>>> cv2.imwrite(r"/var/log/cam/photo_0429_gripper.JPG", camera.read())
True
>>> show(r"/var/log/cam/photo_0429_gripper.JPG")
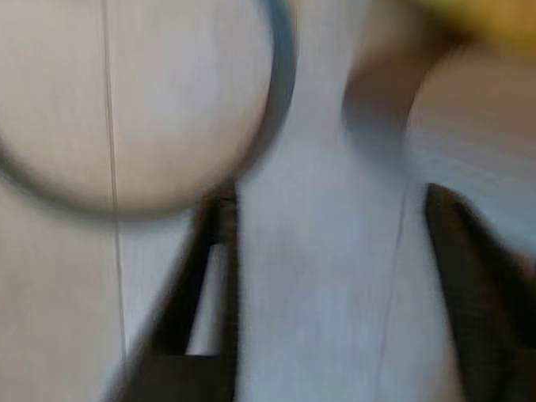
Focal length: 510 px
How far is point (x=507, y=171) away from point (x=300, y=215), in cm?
Measured point to point, point (x=507, y=171) and point (x=300, y=215) are 23.1 cm apart.
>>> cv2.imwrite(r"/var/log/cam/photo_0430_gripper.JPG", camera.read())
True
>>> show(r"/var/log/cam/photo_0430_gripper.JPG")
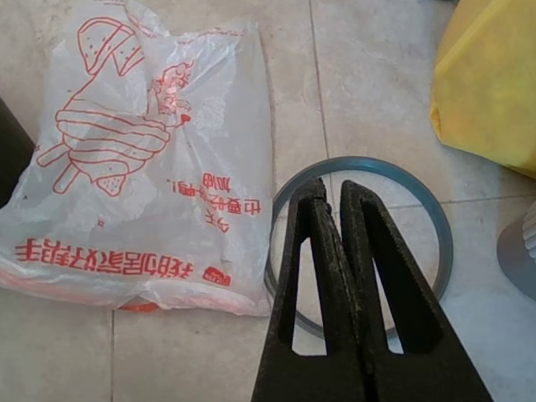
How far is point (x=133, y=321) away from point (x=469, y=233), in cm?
The distance from point (x=133, y=321) to point (x=469, y=233) is 46.9 cm.
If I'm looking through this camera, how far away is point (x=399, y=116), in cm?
The depth at point (x=399, y=116) is 74.9 cm.
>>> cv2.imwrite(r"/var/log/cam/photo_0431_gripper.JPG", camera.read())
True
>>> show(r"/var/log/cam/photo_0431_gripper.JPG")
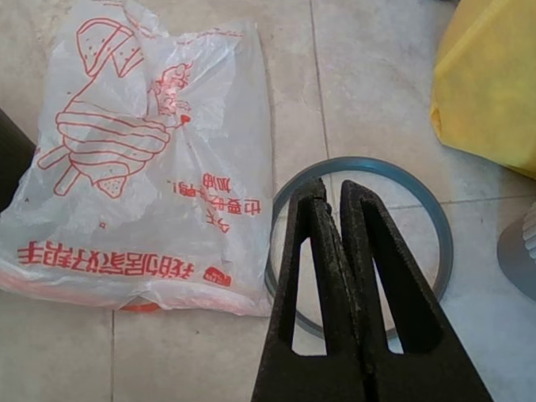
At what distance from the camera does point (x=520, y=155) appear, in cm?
The range from the camera to point (x=520, y=155) is 61.3 cm.
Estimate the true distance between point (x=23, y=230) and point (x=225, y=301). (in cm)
Between point (x=23, y=230) and point (x=225, y=301), the distance is 24.4 cm.
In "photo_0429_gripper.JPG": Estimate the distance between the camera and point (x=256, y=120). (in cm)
Point (x=256, y=120) is at a depth of 46.0 cm.
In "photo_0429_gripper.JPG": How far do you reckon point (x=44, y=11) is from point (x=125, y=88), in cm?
The segment joining point (x=44, y=11) and point (x=125, y=88) has a length of 7.4 cm.
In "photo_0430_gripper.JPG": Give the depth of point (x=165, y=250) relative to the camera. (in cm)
The camera's distance to point (x=165, y=250) comes out to 64.8 cm.
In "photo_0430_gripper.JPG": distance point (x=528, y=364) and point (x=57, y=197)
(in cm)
A straight line from point (x=528, y=364) to point (x=57, y=197) would be 62.2 cm long.
